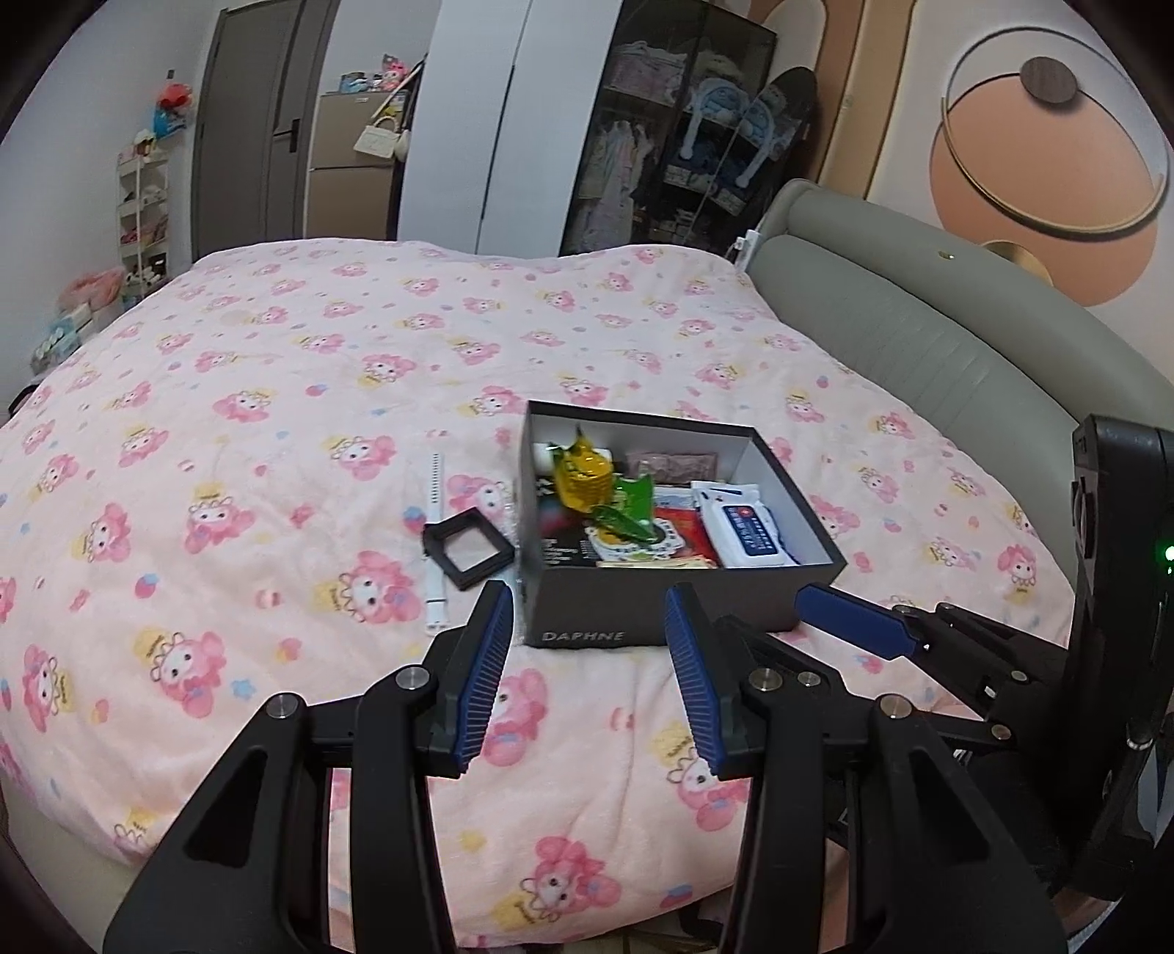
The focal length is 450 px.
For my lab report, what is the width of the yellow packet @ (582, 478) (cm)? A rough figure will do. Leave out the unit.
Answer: 6
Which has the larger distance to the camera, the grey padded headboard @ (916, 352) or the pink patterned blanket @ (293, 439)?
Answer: grey padded headboard
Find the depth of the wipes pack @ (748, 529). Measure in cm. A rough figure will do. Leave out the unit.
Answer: 46
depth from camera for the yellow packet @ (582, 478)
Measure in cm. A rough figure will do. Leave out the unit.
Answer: 43
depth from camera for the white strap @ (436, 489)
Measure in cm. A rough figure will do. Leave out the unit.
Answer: 48
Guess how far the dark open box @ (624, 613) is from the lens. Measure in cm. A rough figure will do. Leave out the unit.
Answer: 35
